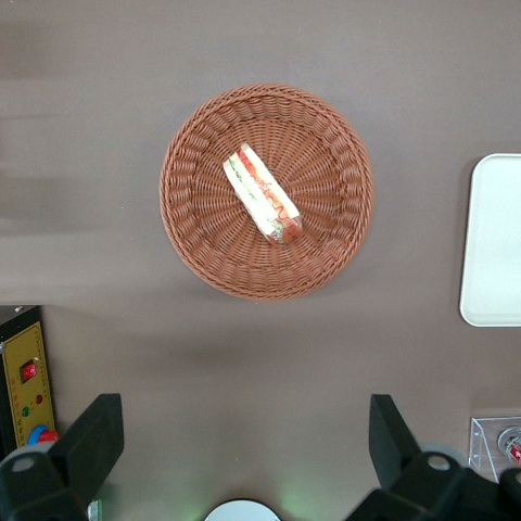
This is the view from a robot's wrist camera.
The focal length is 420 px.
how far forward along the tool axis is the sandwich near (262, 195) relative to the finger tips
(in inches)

15.1 inches

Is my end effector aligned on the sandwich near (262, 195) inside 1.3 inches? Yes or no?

no

